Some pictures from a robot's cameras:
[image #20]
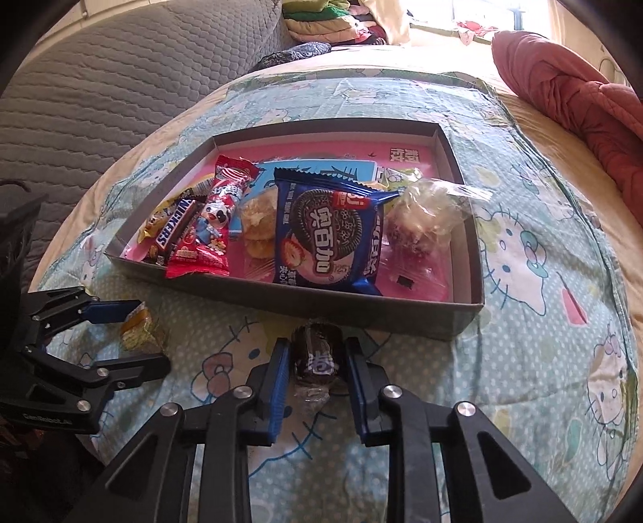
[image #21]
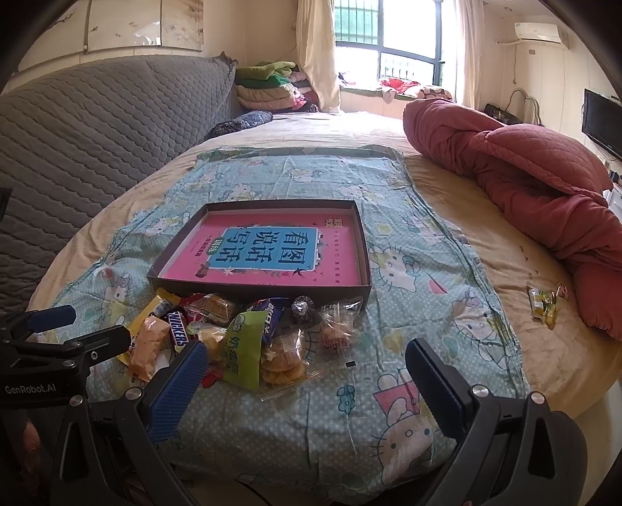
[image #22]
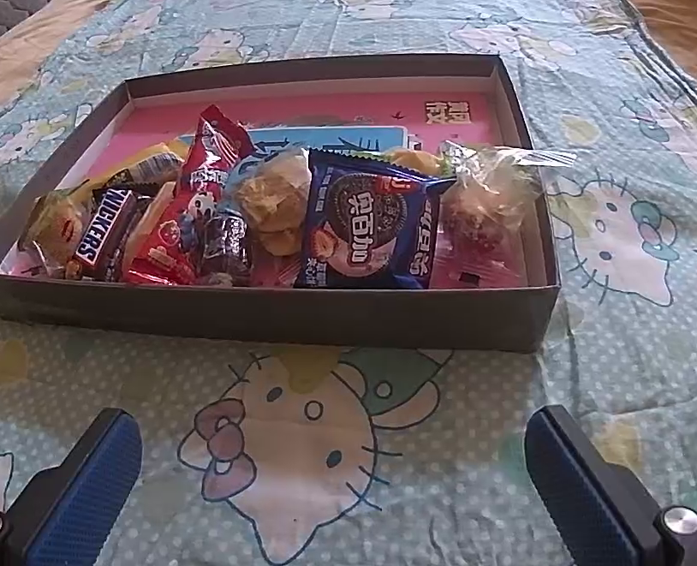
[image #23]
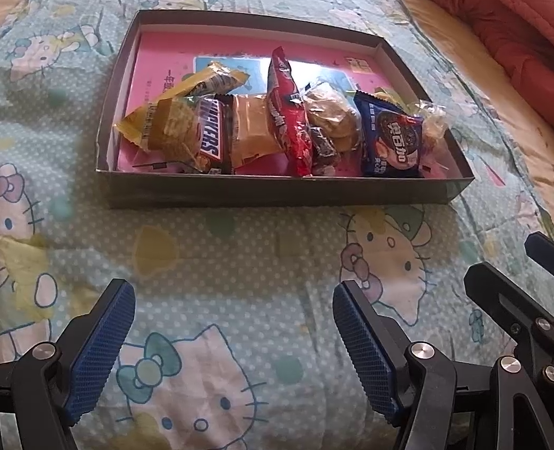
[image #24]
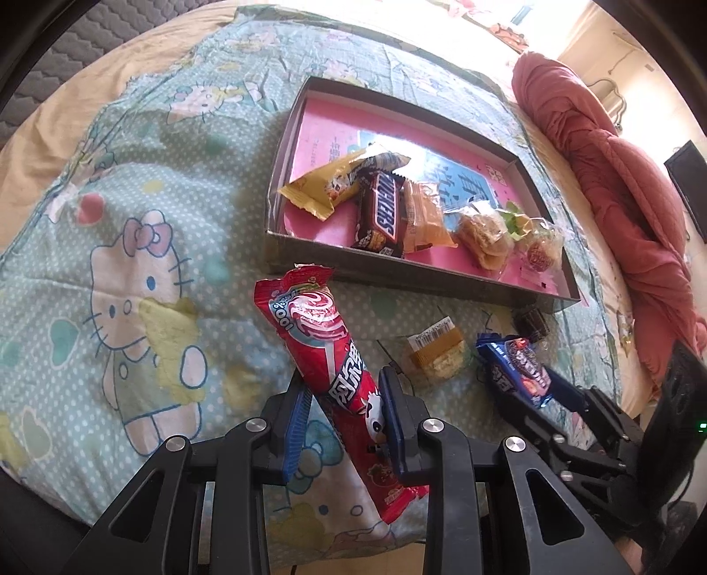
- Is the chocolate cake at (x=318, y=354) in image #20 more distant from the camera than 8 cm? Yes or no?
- yes
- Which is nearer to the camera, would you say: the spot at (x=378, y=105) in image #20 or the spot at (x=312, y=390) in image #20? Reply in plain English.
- The spot at (x=312, y=390) in image #20 is the nearer one.
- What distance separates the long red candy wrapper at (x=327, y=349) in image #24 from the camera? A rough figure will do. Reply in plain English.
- That's 10 cm.
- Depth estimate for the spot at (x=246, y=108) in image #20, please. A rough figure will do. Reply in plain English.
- Estimated at 42 cm.
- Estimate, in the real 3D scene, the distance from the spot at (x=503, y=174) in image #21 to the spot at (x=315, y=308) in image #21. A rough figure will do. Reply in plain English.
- That's roughly 70 cm.
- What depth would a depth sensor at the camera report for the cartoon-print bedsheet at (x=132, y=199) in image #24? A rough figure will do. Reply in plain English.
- About 13 cm from the camera.
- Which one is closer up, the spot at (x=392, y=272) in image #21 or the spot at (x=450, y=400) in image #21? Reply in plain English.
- It looks like the spot at (x=450, y=400) in image #21 is nearer.
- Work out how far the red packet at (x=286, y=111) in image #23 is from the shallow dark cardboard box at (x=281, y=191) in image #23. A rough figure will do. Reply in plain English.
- I get 6 cm.
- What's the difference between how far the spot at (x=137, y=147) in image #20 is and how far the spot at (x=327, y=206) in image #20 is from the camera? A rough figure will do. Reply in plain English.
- It's 31 cm deeper.
